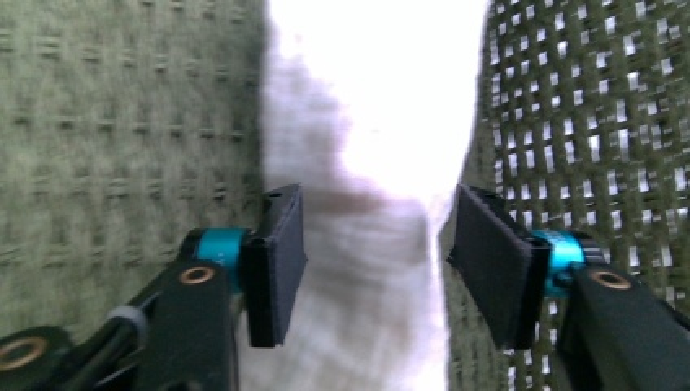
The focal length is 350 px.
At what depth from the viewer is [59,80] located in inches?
4.44

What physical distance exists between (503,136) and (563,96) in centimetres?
3.4

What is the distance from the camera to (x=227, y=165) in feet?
0.43

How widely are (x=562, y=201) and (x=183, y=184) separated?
152 mm

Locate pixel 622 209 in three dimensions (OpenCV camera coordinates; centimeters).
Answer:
(10.2, 0.5, 12.9)

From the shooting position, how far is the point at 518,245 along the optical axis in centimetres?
7.2

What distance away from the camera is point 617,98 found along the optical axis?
132 mm

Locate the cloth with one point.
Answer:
(383,139)

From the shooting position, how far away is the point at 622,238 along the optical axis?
0.13 metres

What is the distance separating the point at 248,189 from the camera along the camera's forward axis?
0.13 m

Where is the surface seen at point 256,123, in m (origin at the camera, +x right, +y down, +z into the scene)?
(-0.034, -0.028, 0.136)

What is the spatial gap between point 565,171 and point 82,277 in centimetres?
18.5

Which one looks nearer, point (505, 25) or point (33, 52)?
point (33, 52)

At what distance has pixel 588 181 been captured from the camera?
141 millimetres

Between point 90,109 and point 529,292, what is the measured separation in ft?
0.45

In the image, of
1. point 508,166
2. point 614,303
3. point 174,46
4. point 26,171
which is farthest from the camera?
point 508,166

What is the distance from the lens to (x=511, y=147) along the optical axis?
176mm

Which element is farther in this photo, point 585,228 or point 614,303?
point 585,228
